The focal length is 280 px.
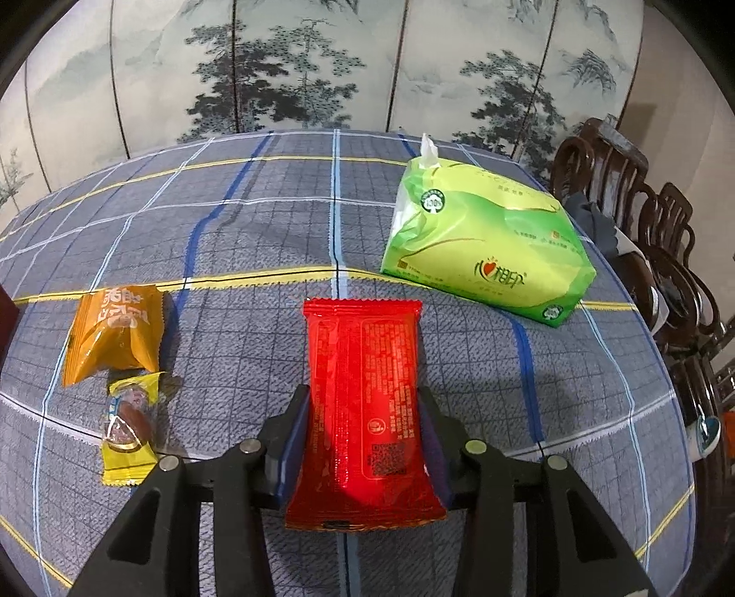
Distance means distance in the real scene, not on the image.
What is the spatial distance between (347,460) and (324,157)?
31.9 centimetres

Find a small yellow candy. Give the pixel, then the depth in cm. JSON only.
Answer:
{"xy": [129, 425], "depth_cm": 8.6}

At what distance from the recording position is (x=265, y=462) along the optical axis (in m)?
0.068

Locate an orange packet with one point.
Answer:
(115,332)

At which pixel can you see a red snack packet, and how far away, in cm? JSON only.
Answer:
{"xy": [365, 395], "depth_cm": 10.8}

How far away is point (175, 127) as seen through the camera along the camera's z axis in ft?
2.042

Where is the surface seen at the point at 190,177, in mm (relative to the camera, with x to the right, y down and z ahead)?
(-203, -167, 259)

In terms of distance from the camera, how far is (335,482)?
87 millimetres

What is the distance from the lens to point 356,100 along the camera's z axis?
2.281 feet

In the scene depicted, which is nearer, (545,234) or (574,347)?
(545,234)

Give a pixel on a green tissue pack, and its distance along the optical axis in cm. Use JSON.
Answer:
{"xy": [486, 256], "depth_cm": 14.3}

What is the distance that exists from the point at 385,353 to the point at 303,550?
0.094 m

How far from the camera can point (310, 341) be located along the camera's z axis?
0.125m

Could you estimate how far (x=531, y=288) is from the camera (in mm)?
144

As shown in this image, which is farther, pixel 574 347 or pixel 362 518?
pixel 574 347

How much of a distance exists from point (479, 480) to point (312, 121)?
96.2 centimetres

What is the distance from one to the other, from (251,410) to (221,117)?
930 millimetres

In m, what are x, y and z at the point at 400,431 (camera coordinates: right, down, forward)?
(0.015, 0.043, 0.099)

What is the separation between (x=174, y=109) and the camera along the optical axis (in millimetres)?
565

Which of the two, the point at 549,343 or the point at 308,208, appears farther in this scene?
the point at 308,208

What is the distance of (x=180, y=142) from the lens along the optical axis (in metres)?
0.672
